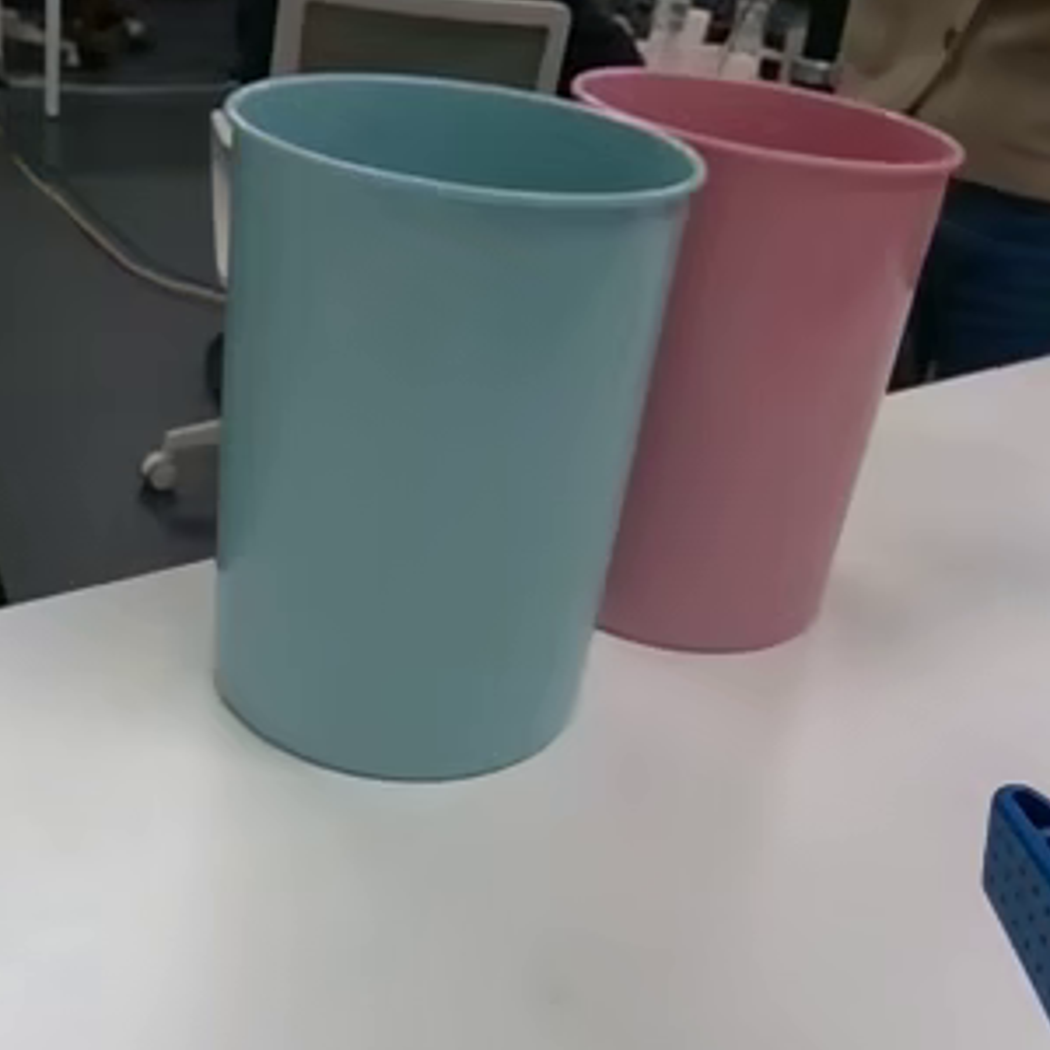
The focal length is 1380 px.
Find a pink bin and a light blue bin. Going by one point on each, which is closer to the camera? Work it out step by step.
Pink bin: pixel (757, 358), depth ≈ 51.4 cm
Light blue bin: pixel (428, 414), depth ≈ 40.2 cm
Comparison: 40.2 < 51.4
Answer: light blue bin
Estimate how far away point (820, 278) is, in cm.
49.9
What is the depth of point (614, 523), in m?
0.47
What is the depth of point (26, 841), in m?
0.41
